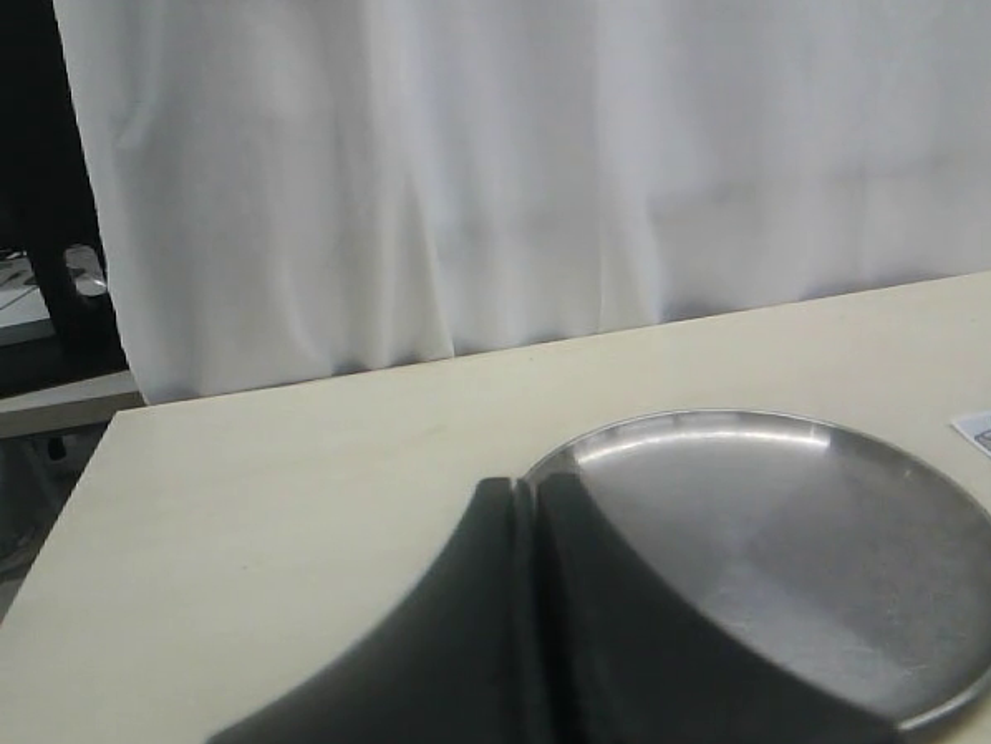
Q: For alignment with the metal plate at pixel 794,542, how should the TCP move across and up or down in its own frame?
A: Right by 137 mm / down by 169 mm.
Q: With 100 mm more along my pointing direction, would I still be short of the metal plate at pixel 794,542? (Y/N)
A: Y.
